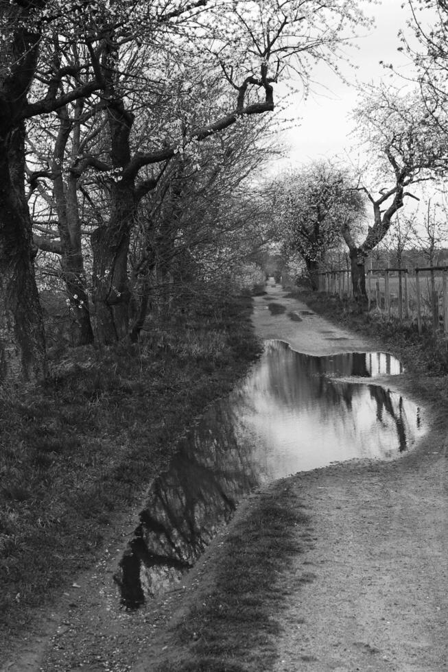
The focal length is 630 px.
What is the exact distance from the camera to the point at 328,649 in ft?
13.2

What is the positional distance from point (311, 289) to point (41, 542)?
140 ft

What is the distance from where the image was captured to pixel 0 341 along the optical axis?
9812 mm

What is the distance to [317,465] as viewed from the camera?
850cm

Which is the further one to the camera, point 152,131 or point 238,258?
point 238,258

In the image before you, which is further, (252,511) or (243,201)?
(243,201)

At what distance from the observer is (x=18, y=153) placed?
1038 cm

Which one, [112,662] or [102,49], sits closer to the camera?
[112,662]

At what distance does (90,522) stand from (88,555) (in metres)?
0.61

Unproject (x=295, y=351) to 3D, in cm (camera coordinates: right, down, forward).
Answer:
(221, 48, 1969)

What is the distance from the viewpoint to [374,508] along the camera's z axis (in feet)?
22.2

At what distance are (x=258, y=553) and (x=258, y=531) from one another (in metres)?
0.48

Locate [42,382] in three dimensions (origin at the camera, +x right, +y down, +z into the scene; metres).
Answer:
(-2.83, 0.72, 9.88)

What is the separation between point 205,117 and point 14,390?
7586mm

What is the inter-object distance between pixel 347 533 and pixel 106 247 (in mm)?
9122

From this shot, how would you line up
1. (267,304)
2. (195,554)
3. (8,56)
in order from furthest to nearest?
(267,304), (8,56), (195,554)

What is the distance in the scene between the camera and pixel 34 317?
1001 centimetres

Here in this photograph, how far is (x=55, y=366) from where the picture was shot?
447 inches

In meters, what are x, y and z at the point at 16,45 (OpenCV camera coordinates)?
(-2.88, -4.02, 8.78)

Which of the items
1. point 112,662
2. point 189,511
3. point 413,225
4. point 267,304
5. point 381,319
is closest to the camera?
point 112,662

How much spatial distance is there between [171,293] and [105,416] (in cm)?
613

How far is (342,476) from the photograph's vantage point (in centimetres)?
787

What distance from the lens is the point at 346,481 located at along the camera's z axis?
25.1 ft
